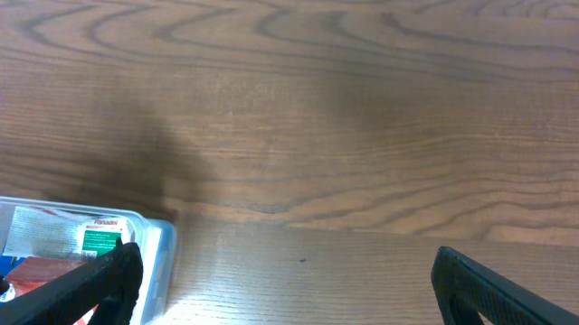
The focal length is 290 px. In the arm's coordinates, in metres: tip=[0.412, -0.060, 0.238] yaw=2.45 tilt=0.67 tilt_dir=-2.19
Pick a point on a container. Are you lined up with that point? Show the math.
Container: at (49, 229)
Spot straight below the gripper: (298, 244)
Gap right in the image ≈ -0.243 m
Gap up in the image ≈ 0.012 m
Image right, in the arm's axes = (cos(yaw), sin(yaw)) = (cos(2.45), sin(2.45)) = (-0.770, 0.638)
Image up, in the arm's axes = (-sin(yaw), cos(yaw)) = (-0.638, -0.770)
Move = gap right · image right + gap up · image up = -0.243 · (-0.770, 0.638) + 0.012 · (-0.638, -0.770) = (0.179, -0.164) m
New position = tip + move = (0.412, -0.060) + (0.179, -0.164) = (0.591, -0.224) m
Length of the move = √(0.179² + (-0.164)²) = 0.243 m
Lined up (within 0.02 m)? 0.243 ≥ 0.02, so no
